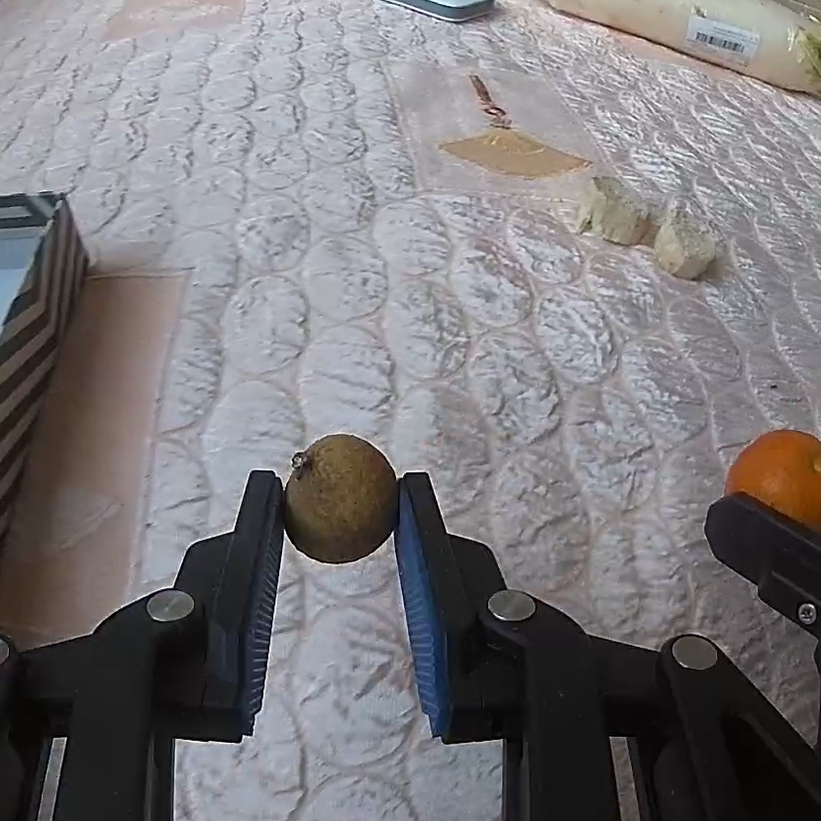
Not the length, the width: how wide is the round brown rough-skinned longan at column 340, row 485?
0.8 in.

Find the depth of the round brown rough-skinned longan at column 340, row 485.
4.4 in.

